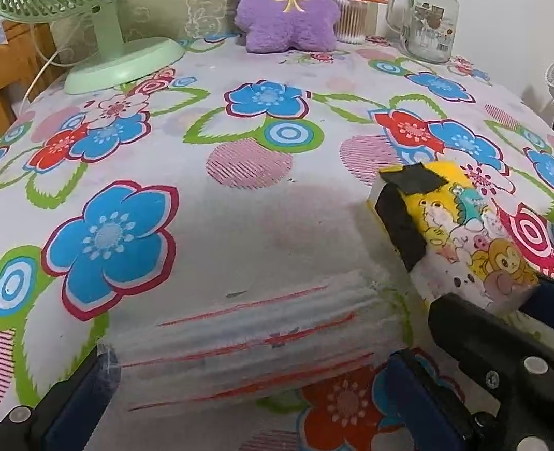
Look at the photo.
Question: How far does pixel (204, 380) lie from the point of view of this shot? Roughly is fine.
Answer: 4 in.

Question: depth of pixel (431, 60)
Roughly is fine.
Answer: 15 in.

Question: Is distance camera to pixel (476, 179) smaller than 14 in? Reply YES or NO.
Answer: YES.

